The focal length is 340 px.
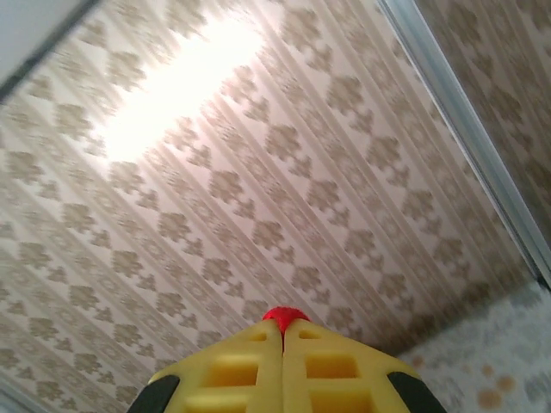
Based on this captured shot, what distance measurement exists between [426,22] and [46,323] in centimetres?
99.4

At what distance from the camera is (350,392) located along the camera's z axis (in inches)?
2.31

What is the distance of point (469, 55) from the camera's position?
0.492 m

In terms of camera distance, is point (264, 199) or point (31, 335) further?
point (31, 335)

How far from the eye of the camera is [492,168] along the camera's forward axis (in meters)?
0.631

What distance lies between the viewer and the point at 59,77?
58.5 cm

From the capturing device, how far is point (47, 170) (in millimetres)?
644

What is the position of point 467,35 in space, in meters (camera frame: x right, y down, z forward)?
(0.266, -0.240, 0.468)

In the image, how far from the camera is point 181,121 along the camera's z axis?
0.617 metres

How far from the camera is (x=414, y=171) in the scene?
658 millimetres

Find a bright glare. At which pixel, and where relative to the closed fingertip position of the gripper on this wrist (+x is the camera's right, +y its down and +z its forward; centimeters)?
(173, 95), offset (-18.9, -23.5, 50.7)

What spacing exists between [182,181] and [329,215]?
0.302 meters

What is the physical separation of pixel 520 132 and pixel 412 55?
214 millimetres

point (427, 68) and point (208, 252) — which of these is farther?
point (208, 252)

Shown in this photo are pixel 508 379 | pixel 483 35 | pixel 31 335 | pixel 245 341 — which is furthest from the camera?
pixel 31 335

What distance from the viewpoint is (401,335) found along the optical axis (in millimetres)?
796

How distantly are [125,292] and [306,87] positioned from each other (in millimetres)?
583

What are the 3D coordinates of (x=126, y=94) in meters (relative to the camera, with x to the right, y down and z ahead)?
(-0.271, -0.201, 0.598)
